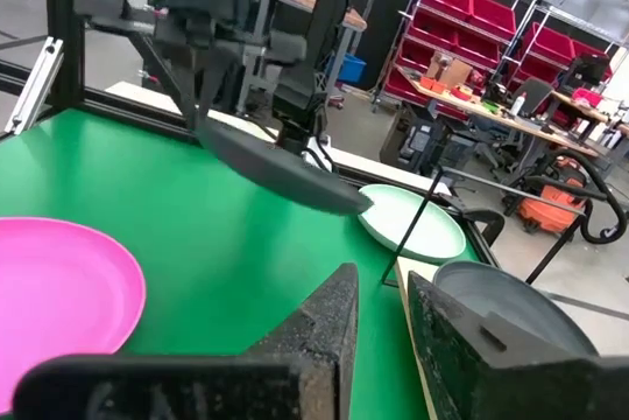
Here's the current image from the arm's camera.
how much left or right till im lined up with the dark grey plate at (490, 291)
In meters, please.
right 0.174 m
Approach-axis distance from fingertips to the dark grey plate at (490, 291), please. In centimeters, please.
approx. 30.3 cm
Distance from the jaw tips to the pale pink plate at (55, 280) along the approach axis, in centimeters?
approx. 18.3 cm
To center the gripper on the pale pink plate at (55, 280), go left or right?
left
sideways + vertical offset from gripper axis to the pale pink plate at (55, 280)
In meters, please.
left 0.258 m, then down 0.113 m
